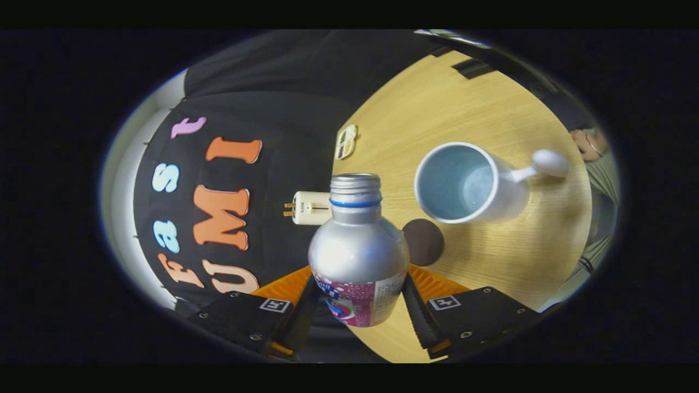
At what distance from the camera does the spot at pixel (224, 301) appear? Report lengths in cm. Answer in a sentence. Seen from the camera, the spot at pixel (224, 301) lies at a depth of 6.2 centimeters.
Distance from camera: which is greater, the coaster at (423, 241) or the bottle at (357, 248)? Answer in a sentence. Of the coaster at (423, 241) and the bottle at (357, 248), the one with the larger depth is the coaster.
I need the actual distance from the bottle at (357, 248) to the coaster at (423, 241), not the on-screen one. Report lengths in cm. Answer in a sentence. The segment joining the bottle at (357, 248) and the coaster at (423, 241) has a length of 16.6 centimeters.
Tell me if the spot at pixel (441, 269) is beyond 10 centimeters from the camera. Yes
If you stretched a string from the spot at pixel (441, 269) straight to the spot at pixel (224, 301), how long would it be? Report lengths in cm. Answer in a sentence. The Euclidean distance from the spot at pixel (441, 269) to the spot at pixel (224, 301) measures 22.5 centimeters.
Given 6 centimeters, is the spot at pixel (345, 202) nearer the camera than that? No
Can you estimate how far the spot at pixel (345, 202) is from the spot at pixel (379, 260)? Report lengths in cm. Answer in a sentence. Measured point to point, the spot at pixel (379, 260) and the spot at pixel (345, 202) are 4.0 centimeters apart.
